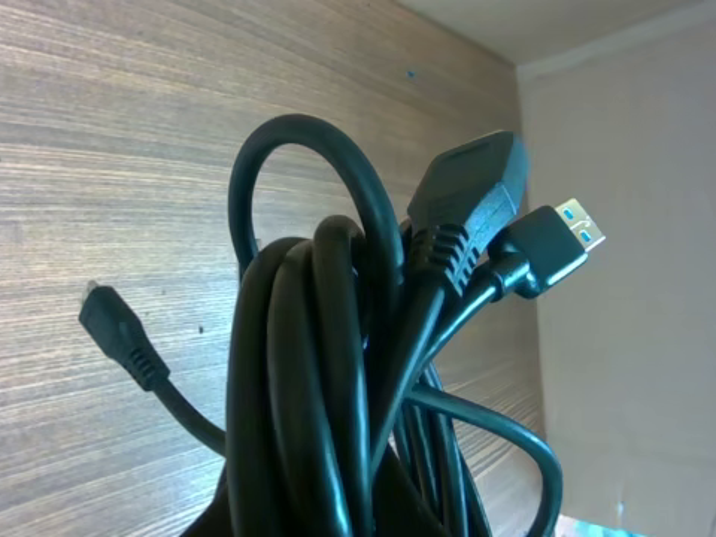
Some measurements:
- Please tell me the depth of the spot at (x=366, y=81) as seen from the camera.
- Its depth is about 56.5 centimetres.
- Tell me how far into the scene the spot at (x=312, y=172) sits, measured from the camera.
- Roughly 49.4 centimetres from the viewpoint.
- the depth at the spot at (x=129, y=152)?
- Looks like 35.6 centimetres.
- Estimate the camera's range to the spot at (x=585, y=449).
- Roughly 83.9 centimetres from the viewpoint.
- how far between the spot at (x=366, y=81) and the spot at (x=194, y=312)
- 34.1 centimetres
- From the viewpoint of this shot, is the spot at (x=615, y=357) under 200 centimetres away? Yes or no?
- Yes.
